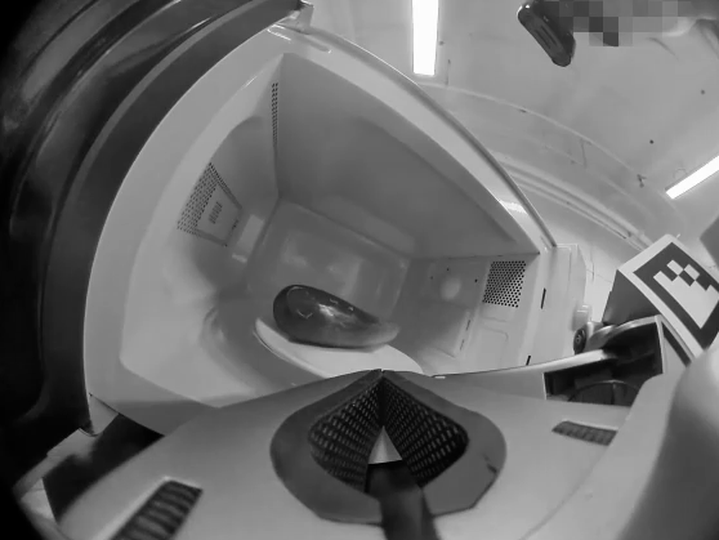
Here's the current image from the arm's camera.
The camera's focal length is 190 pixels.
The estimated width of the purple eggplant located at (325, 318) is 0.04 m.
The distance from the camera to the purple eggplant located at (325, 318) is 0.14 m.
